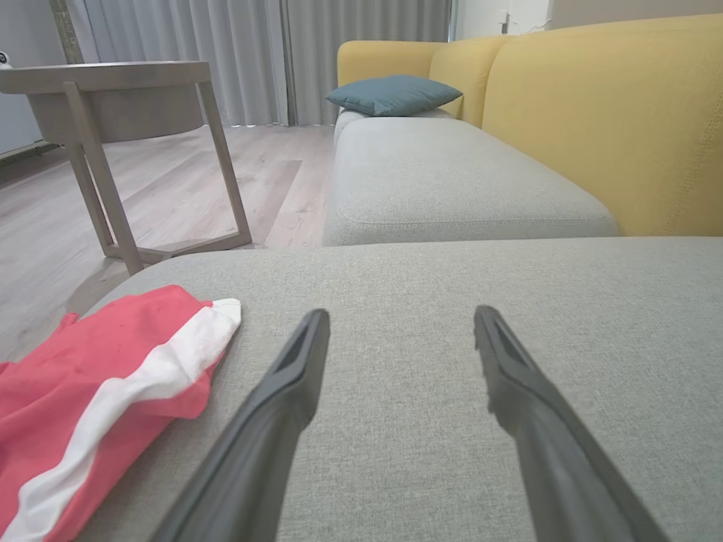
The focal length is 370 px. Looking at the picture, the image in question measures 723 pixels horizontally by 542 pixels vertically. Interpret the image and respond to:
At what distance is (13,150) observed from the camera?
6.876 ft

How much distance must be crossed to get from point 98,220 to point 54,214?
0.677 m

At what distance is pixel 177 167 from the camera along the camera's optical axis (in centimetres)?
229.4

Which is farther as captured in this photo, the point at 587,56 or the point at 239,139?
the point at 239,139

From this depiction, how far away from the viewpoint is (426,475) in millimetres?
202

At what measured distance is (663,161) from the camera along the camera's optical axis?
597 millimetres

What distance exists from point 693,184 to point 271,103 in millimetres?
3572

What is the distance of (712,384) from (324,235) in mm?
615

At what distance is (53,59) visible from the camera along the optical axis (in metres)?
2.728

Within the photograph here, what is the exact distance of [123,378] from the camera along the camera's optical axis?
0.713ft

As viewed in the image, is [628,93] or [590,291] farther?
[628,93]

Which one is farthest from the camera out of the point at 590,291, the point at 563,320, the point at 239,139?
the point at 239,139

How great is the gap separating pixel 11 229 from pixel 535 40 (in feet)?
6.805

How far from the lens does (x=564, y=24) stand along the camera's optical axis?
144.2 centimetres

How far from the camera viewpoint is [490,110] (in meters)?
1.447

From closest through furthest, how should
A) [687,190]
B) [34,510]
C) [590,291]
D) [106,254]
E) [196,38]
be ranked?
[34,510]
[590,291]
[687,190]
[106,254]
[196,38]

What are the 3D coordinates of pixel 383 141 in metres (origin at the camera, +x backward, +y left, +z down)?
(-1.063, -0.065, -0.368)

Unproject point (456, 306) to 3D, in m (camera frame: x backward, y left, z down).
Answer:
(-0.331, -0.088, 0.033)

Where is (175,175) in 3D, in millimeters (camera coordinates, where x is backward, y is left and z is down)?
(-2150, 1018, -529)

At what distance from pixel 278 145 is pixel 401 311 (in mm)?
2762

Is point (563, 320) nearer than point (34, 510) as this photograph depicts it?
No

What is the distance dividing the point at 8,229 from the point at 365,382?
1.923 meters

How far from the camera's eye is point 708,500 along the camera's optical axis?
0.173m
